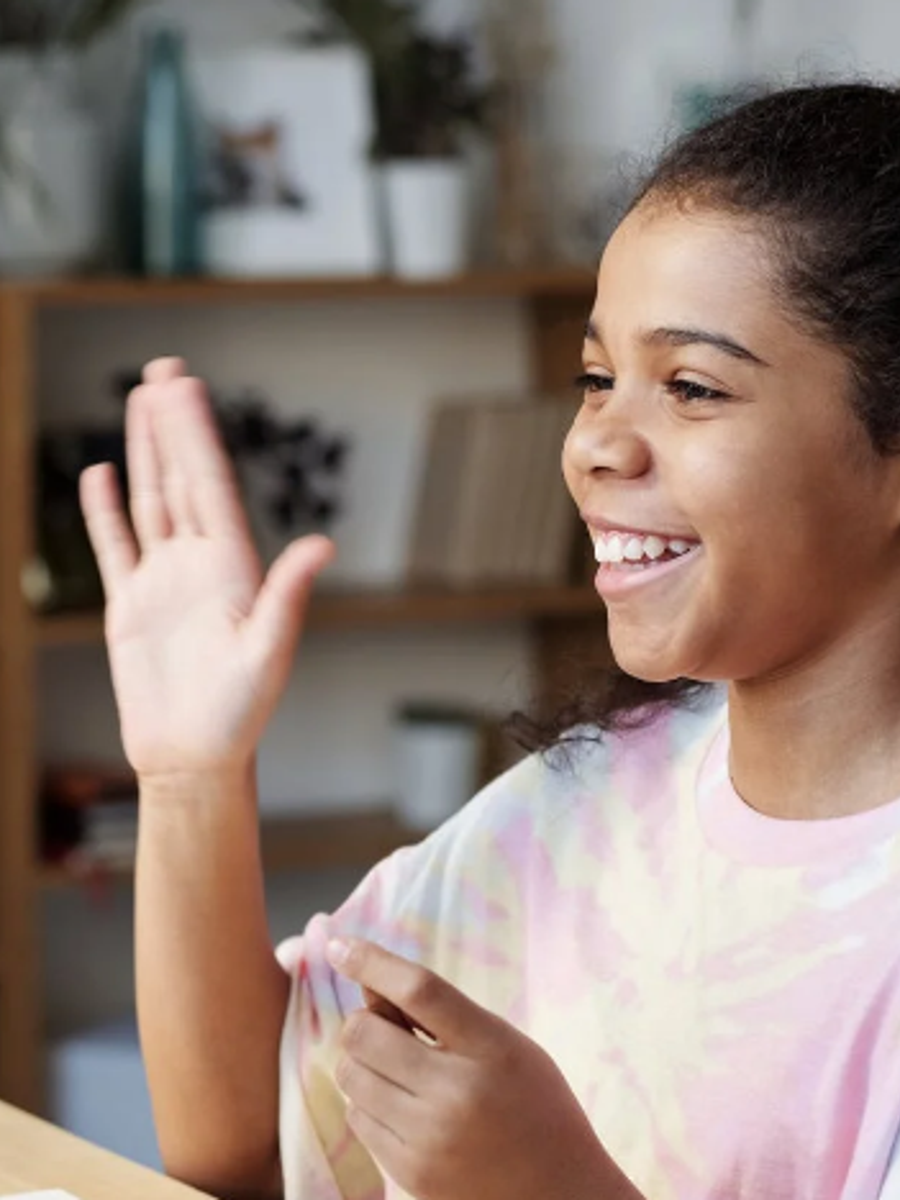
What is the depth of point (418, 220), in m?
3.428
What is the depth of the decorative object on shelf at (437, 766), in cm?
361.3
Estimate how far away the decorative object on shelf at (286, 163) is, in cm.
338.9
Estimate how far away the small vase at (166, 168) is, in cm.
332.2
